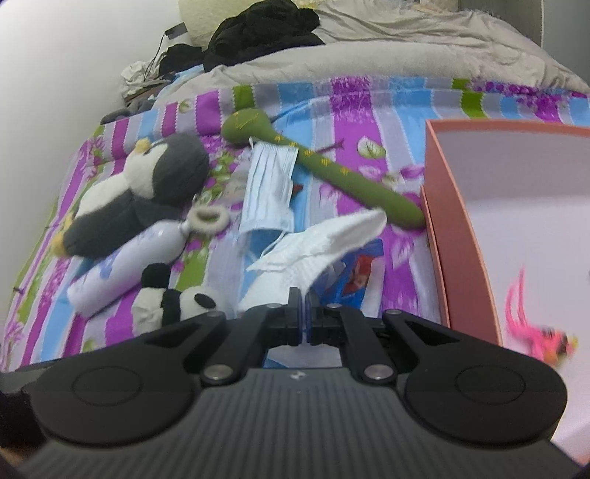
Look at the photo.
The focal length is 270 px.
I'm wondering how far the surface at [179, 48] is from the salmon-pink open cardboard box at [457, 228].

1.961m.

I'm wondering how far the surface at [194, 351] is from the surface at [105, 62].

1.978m.

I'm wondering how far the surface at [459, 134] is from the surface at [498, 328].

0.217m.

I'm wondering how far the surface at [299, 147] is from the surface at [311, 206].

0.113m.

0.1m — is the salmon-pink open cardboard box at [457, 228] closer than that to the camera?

No.

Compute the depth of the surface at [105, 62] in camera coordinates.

1.177m.

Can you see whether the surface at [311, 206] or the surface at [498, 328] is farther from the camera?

The surface at [311, 206].

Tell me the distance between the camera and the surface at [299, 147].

0.420m.

